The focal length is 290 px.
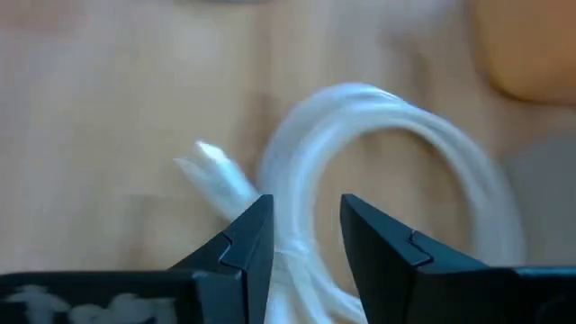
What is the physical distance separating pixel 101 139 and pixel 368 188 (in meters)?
0.139

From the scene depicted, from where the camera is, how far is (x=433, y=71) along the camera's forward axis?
199 millimetres

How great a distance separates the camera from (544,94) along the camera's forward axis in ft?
0.669

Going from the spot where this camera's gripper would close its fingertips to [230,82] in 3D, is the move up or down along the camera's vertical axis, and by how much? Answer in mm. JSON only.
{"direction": "up", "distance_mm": 62}

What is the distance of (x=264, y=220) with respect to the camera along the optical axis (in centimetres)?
8.3

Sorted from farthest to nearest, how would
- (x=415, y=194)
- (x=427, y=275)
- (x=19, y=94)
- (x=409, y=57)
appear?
1. (x=409, y=57)
2. (x=415, y=194)
3. (x=19, y=94)
4. (x=427, y=275)

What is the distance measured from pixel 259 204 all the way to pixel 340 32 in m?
0.141

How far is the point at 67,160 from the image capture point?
0.132m

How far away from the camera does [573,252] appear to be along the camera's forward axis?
0.503 feet

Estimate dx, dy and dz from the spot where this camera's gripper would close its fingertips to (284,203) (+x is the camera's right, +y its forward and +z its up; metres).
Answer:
(-0.010, 0.037, -0.003)

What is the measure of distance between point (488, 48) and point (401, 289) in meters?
0.212

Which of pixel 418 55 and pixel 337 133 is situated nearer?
pixel 337 133

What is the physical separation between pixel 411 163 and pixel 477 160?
0.143 ft

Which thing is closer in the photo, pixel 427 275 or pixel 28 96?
pixel 427 275

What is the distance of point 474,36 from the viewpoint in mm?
216

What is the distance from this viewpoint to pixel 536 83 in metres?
0.194

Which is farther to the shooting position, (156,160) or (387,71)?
(387,71)

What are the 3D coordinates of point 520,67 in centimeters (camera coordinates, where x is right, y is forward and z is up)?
(15.6, 19.1, 6.1)

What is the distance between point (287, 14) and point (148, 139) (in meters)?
0.112

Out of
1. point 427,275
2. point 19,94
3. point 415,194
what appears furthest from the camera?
point 415,194

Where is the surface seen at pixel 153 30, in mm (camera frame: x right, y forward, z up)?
(-71, 157, 71)

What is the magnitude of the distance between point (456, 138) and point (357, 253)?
0.127 metres

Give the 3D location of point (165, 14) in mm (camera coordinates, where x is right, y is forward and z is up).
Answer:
(-66, 161, 81)

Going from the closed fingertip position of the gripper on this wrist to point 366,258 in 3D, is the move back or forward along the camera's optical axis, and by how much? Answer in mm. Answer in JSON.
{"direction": "back", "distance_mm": 23}

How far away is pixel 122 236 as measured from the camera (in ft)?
0.427

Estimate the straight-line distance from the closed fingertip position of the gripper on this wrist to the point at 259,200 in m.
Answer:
0.022

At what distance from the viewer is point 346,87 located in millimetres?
176
